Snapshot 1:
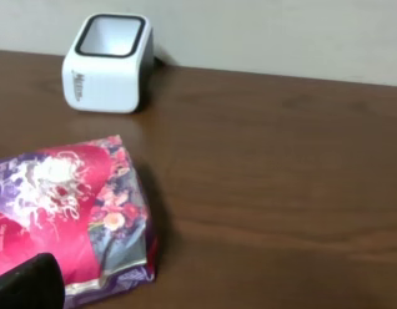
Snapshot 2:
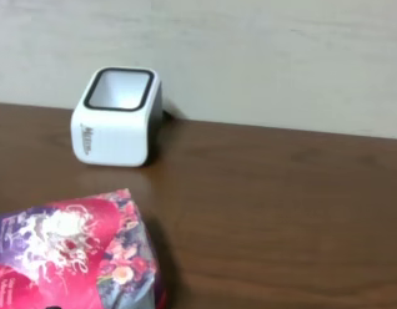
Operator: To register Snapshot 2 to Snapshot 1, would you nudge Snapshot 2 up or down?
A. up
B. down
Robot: A.
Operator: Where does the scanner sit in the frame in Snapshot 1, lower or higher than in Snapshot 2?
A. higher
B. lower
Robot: A.
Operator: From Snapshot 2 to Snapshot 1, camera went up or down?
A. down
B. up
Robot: A.
